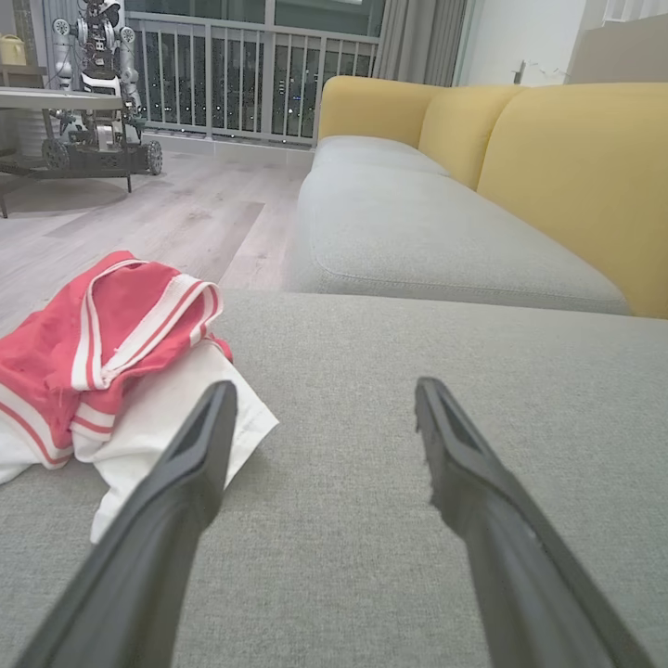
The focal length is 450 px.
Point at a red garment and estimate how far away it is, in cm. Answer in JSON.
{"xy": [131, 314], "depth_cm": 29.2}
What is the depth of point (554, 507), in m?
0.27
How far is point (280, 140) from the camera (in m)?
3.91
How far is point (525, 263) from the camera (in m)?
0.77
